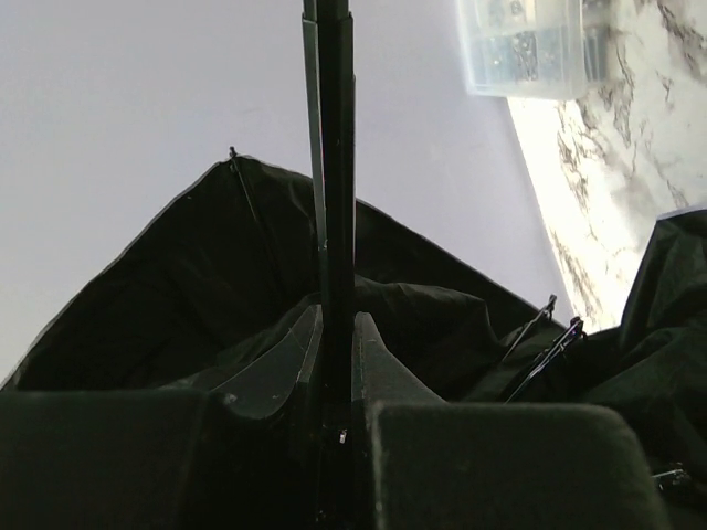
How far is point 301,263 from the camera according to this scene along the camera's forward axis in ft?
0.930

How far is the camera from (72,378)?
21.7 cm

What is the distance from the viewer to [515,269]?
0.608 meters

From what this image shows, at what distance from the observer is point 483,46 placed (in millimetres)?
519

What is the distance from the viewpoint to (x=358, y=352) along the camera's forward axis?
0.333 ft

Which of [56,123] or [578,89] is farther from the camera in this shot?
[56,123]

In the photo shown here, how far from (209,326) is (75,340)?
0.067 m

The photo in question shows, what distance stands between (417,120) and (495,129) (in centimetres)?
11.1

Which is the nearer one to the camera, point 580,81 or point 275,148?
point 580,81

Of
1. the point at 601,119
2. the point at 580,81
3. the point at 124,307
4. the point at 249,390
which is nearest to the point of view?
the point at 249,390

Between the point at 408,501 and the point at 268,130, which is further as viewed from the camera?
the point at 268,130

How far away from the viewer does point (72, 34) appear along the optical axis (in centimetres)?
47.8

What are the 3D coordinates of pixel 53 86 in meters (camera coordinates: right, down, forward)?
(-0.337, -0.204, 0.476)

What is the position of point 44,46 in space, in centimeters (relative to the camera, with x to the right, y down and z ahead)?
(-34.4, -24.6, 47.2)

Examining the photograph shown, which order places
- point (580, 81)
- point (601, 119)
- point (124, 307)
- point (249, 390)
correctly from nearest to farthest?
point (249, 390)
point (124, 307)
point (580, 81)
point (601, 119)

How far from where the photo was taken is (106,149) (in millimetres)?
493

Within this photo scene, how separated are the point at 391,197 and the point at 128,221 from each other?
12.69 inches

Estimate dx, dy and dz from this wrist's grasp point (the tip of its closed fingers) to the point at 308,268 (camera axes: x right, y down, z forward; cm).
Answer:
(-2.5, -2.0, 13.7)

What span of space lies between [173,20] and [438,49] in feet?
1.077

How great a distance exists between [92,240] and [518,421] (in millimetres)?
565

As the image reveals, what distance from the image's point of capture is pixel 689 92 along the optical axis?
0.344m

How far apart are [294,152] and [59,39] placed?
0.283 meters

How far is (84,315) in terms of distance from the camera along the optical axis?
22.1cm

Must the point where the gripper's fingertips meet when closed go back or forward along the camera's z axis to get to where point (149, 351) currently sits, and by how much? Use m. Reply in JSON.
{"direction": "forward", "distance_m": 0.091}

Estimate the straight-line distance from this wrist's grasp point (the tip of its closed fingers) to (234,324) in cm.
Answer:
13.0

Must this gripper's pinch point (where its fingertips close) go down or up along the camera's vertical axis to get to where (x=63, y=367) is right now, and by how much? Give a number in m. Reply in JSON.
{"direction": "down", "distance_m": 0.030}

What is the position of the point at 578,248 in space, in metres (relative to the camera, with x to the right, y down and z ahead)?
(0.286, -0.027, 0.554)
